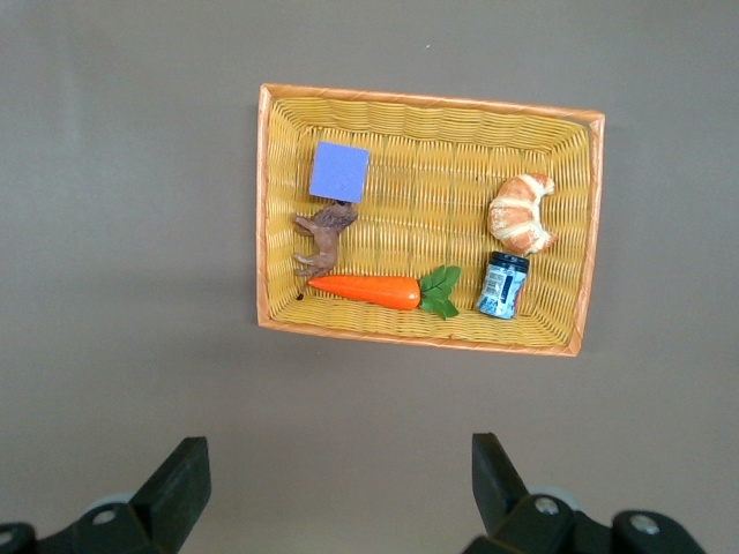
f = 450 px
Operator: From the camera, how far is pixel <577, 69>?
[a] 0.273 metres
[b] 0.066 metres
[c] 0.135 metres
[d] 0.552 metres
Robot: d
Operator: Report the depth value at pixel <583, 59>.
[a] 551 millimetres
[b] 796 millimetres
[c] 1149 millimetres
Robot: a
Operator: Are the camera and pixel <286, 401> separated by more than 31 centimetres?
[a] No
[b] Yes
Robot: b
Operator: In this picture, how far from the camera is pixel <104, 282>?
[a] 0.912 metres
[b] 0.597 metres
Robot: b
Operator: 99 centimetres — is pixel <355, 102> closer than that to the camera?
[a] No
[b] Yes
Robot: b
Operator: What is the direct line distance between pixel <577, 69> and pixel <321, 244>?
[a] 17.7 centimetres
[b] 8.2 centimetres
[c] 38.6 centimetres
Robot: c
